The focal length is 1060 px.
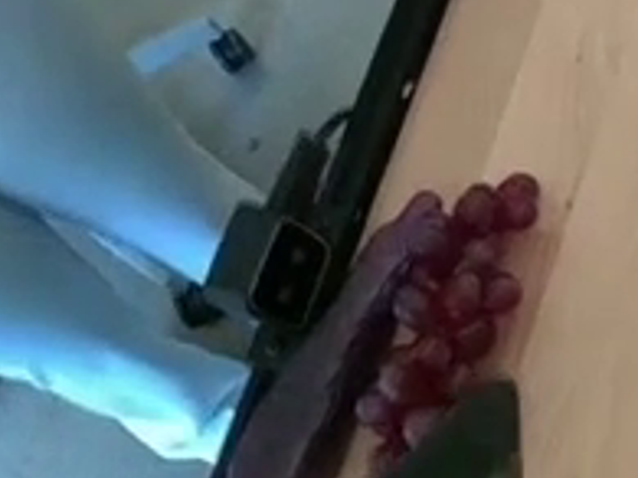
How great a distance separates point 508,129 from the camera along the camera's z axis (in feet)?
1.600

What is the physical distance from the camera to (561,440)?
428mm

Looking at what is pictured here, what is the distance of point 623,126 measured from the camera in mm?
461

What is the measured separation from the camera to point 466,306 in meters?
0.433

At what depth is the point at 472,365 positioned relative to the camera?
1.441 feet

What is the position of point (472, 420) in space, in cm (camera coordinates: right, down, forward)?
(1.4, 1.6, 9.1)

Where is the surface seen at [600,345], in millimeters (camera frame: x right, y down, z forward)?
(120, 45, 433)

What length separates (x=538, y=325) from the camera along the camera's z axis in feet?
1.472

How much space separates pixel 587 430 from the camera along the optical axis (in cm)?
42.4

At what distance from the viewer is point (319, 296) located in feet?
1.592

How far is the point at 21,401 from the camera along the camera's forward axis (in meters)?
1.660
